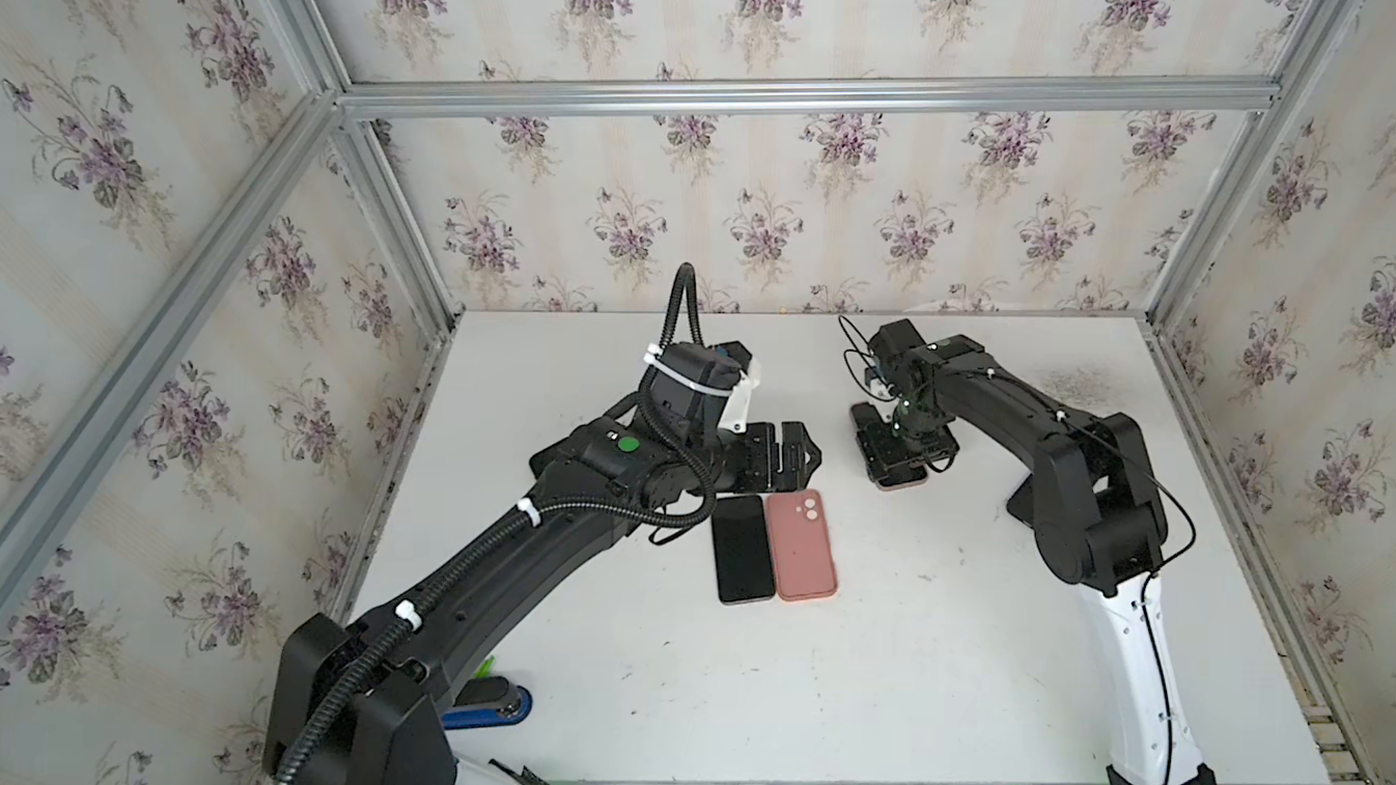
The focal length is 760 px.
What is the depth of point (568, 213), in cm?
116.9
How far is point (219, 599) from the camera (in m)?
0.78
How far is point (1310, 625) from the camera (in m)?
0.96
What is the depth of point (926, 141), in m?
1.08
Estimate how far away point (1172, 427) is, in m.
1.12
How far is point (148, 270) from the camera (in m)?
0.71
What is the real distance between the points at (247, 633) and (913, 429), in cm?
76.6
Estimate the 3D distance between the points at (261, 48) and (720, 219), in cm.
59.6
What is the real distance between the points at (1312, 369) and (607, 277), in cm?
100.7
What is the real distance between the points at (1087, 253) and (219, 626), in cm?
124.5
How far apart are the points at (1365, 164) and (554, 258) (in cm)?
109.5
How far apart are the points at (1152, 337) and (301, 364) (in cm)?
125.5
